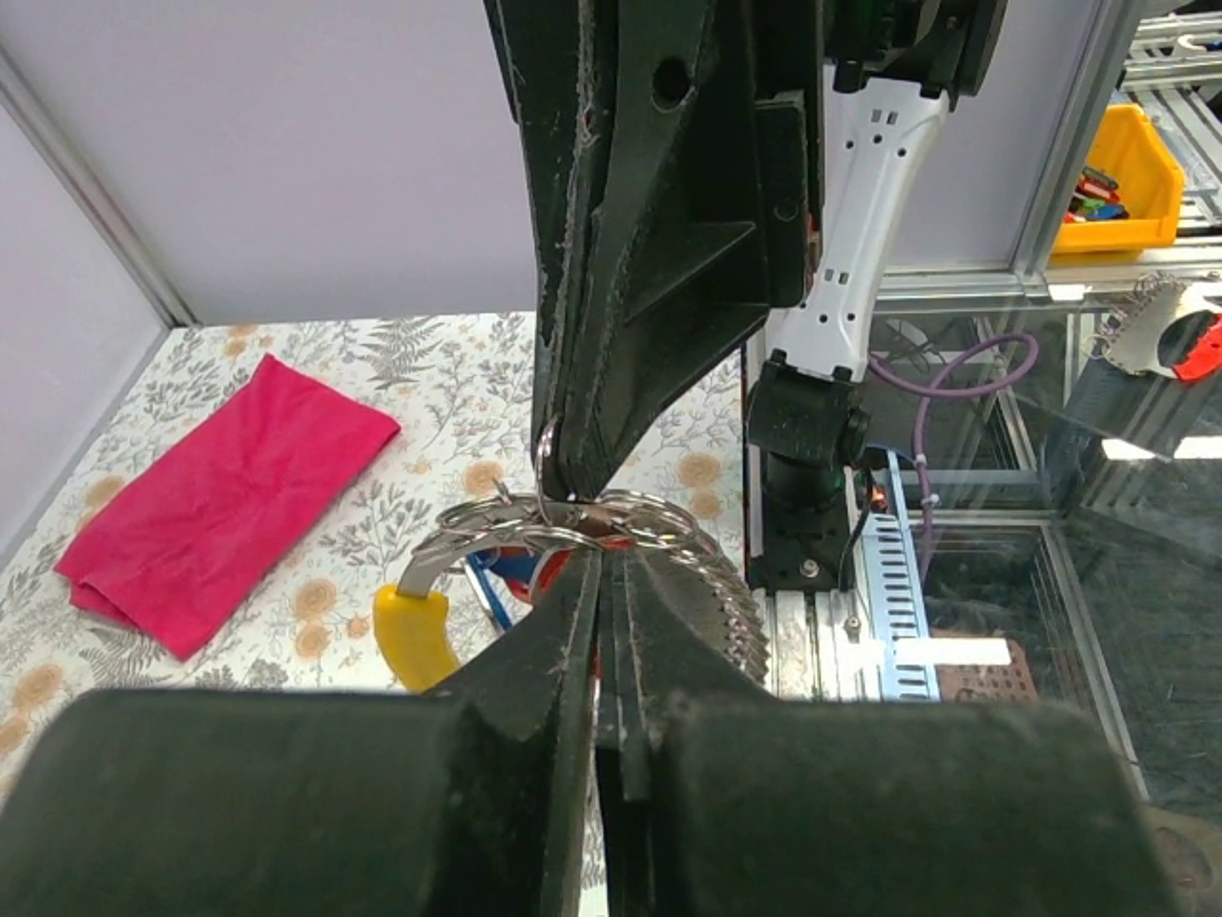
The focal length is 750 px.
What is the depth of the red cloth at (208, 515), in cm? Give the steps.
Actual size ≈ 29.7 cm
Edges: (115, 618), (326, 386)
Apparent size = √((326 - 115)² + (618 - 386)²) = 314 px
Depth = focal length × actual size / apparent size = 750 × 29.7 / 314 = 70.9 cm
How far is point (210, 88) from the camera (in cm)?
74.2
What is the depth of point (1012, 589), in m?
0.567
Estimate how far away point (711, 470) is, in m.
0.675
